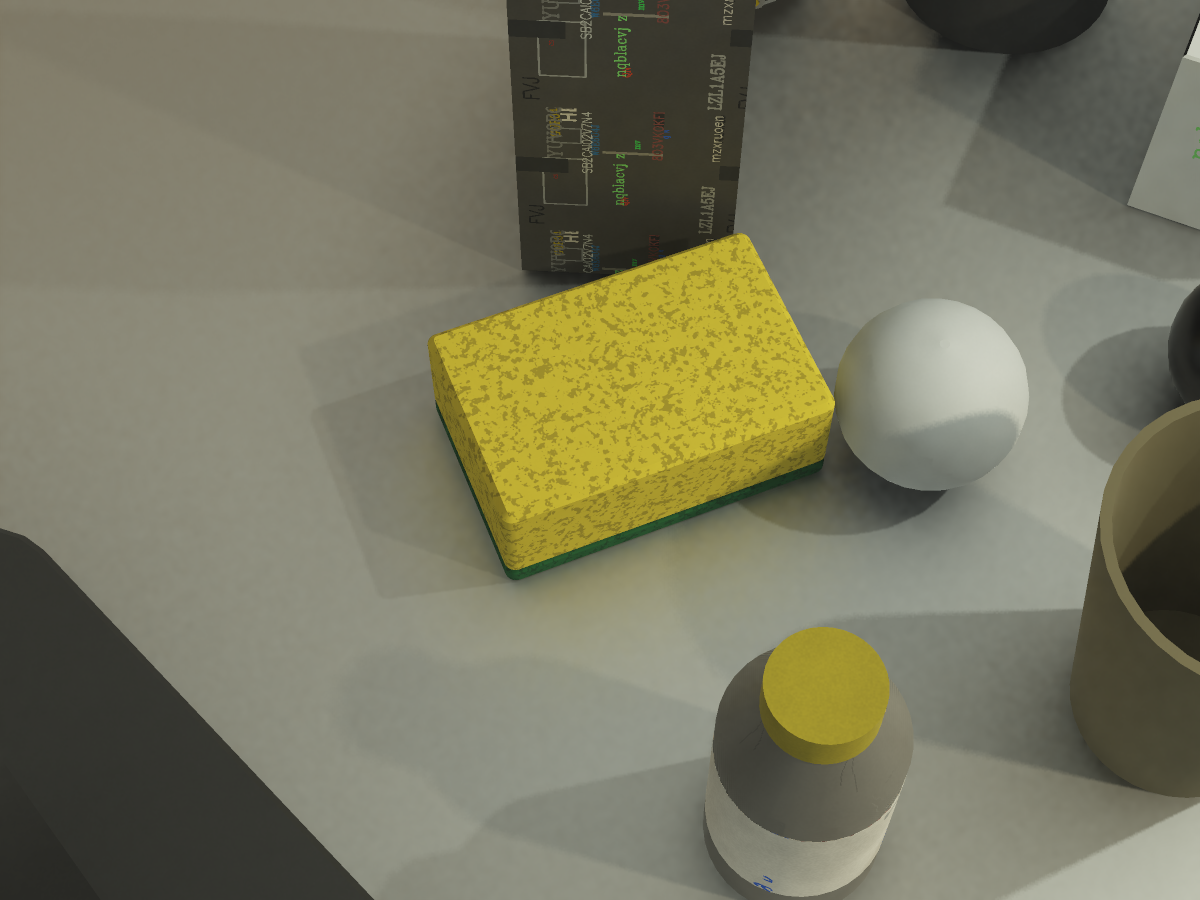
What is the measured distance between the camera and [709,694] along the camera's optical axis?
1.977 feet

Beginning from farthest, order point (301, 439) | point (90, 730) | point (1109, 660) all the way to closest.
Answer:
1. point (301, 439)
2. point (90, 730)
3. point (1109, 660)

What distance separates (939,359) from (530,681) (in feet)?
0.49

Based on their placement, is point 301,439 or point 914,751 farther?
point 301,439

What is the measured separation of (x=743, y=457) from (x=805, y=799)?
0.13 m

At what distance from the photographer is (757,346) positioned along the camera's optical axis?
0.61m

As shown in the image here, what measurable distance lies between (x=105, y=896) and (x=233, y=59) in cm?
29.6

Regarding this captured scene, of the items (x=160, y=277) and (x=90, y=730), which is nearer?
(x=90, y=730)

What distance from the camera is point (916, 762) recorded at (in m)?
0.59

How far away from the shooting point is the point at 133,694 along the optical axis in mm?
592

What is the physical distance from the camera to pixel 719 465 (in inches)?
23.87

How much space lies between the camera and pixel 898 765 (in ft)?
1.68

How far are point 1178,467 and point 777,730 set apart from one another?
0.452ft

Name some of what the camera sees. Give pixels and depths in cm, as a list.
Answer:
- ball (931,394): 59.0 cm
- bottle (805,768): 50.1 cm

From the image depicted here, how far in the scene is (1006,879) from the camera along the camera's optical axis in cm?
57.6

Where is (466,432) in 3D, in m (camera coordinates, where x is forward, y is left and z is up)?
(0.600, 0.038, 0.005)

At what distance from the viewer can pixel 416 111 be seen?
705mm

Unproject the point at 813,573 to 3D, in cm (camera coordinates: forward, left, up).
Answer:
(62.1, -6.3, -3.7)
